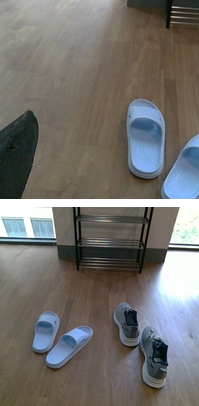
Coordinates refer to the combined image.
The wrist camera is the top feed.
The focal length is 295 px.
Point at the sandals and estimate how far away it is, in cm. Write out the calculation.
Position in the image: (144, 136)
Edge pixels: (127, 138), (164, 138)
Apparent span = 164 − 127 = 37 px
Actual span ≈ 8.7 cm
Distance from the camera = focal length × actual span / apparent span = 295 × 8.7 / 37 = 69.4 cm
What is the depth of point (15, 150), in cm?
8.3
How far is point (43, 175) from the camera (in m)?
0.656
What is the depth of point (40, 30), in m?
1.244
